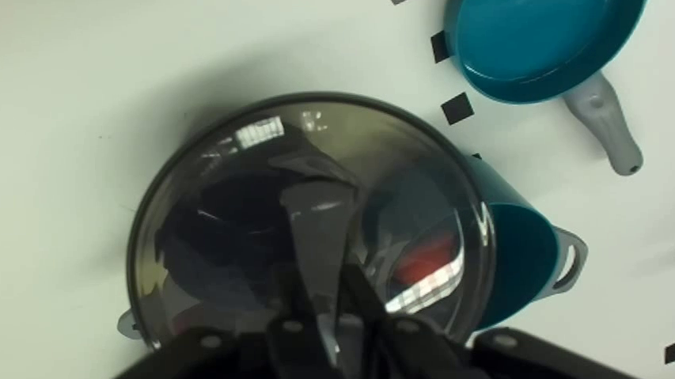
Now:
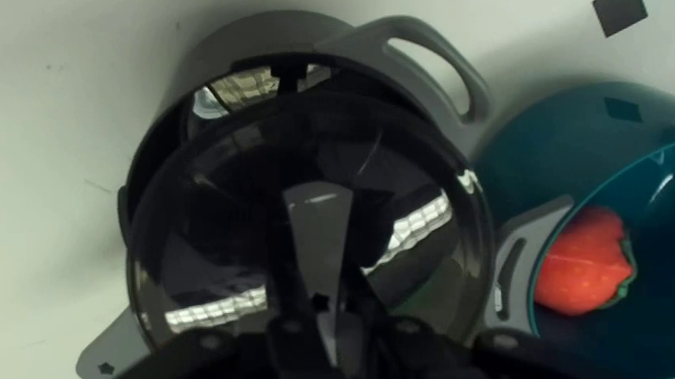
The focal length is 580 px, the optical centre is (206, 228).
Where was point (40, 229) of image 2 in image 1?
[86, 234]
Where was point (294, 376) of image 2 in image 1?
on the gripper
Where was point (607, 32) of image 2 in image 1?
[450, 122]
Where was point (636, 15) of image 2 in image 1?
[467, 113]
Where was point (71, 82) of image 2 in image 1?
[114, 146]
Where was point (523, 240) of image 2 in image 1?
[383, 257]
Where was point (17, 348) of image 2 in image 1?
[64, 311]
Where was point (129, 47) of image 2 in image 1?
[152, 126]
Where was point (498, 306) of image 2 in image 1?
hidden
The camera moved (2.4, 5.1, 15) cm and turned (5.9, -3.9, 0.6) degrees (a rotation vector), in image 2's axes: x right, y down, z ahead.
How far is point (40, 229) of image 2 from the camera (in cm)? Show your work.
In image 1: (86, 234)
Lens distortion: small
Corrected for the turn = (86, 234) rotated by (-5.9, 3.9, -0.6) degrees = (126, 295)
Parallax in x = 126 − 40 = 86 px
Pixels from centre = 126 − 206 = -80 px
Depth = (focal length × move right − pixels from centre × move ahead) / parallax = (580 × 2.4 − (-80) × 15) / 86 = (1392 − (-1200)) / 86 = 2592 / 86 = 30.1 cm
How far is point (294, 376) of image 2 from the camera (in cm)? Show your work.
In image 1: it moves with the camera, so can't triangulate
Depth by eye ≈ 10.2 cm
